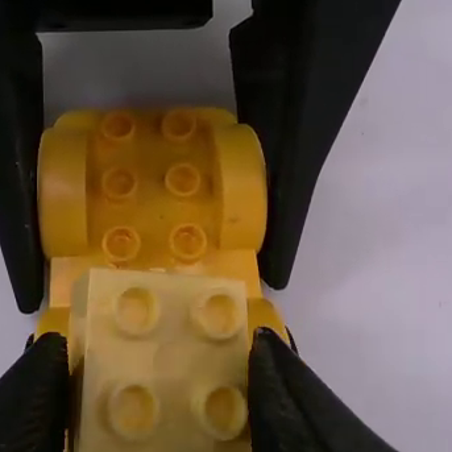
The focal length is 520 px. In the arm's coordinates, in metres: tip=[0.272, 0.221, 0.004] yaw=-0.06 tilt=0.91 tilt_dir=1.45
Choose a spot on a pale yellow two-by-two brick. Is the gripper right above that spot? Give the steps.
Pale yellow two-by-two brick: pixel (171, 356)
Where the gripper would land: (158, 360)
Gap right in the image ≈ 0.002 m
Gap up in the image ≈ 0.000 m
Image right, in the arm's axes = (cos(yaw), sin(yaw)) = (cos(-0.06), sin(-0.06)) = (0.998, -0.060)
Image up, in the arm's axes = (-sin(yaw), cos(yaw)) = (0.060, 0.998)
Move = gap right × image right + gap up × image up = 0.002 × (0.998, -0.060) + 0.000 × (0.060, 0.998) = (0.002, 0.000) m
Goal = tip + move = (0.272, 0.221) + (0.002, 0.000) = (0.274, 0.221) m
Length of the move = √(0.002² + 0.000²) = 0.002 m
Lined up (within 0.02 m)? 0.002 < 0.02, so yes
